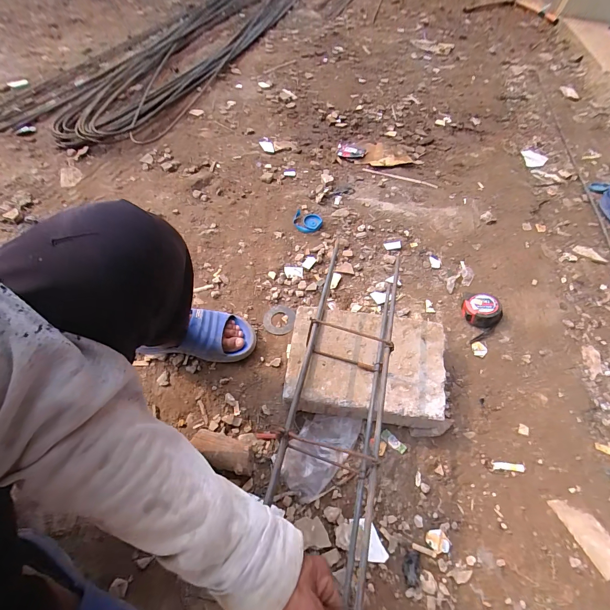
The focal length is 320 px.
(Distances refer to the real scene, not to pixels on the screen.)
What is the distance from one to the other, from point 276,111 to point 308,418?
1.271 meters

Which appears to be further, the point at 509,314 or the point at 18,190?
the point at 18,190

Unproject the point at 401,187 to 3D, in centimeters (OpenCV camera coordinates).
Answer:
(31.0, -37.8, 102.5)

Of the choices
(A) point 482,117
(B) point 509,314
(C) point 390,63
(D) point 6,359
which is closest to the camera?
(D) point 6,359

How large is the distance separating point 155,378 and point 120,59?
5.398 feet

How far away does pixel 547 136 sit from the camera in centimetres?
129.9

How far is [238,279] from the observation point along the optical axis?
2.646ft

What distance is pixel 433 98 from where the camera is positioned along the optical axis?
147.2 centimetres

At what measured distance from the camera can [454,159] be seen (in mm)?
1130

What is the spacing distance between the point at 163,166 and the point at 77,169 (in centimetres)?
25.7

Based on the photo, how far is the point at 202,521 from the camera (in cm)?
29.6

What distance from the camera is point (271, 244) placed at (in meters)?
0.879

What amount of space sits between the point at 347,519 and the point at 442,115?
1557mm

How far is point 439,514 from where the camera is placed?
1.725ft

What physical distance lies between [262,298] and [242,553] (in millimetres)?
542

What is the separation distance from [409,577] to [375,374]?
0.297m

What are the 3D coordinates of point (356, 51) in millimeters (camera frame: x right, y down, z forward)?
(296, -1470, 1843)

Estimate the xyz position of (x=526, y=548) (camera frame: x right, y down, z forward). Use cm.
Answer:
(34.5, 37.9, 49.5)

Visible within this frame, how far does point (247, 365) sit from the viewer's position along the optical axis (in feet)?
2.204

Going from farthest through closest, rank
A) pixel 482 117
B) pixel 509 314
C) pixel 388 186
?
pixel 482 117, pixel 388 186, pixel 509 314

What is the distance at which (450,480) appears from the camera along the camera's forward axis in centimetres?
55.6

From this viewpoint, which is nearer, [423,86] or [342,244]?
[342,244]
